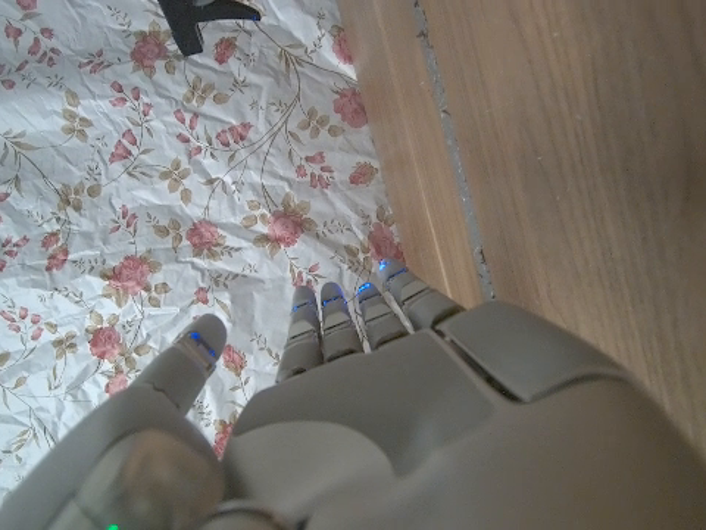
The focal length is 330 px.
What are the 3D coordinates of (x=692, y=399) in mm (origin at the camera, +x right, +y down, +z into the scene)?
(133, 49, 139)

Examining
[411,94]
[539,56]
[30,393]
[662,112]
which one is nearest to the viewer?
[662,112]

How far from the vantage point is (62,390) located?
454mm

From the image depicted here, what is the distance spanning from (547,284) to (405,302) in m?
0.133

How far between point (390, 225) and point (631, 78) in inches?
15.47

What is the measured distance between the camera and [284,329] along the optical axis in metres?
0.485

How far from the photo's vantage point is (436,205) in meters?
0.343

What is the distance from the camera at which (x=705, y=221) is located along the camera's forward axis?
0.387ft

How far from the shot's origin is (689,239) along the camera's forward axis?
124 millimetres

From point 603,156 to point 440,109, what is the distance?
152mm

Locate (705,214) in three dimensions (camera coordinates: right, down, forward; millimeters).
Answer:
(115, -15, 117)

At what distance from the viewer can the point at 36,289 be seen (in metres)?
0.448

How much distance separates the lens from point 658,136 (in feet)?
0.408

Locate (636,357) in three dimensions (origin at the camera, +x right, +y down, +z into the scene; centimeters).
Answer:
(12.8, 3.9, 15.9)

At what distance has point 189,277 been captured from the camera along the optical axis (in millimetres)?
468

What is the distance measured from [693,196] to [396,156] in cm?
32.9

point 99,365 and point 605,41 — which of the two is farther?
point 99,365

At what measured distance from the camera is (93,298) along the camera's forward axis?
0.454 metres

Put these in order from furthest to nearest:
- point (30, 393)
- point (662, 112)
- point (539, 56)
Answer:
point (30, 393), point (539, 56), point (662, 112)

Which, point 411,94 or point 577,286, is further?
point 411,94

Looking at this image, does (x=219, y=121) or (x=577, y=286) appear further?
(x=219, y=121)

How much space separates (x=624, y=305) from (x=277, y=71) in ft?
1.685

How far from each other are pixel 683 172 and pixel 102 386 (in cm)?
62.0
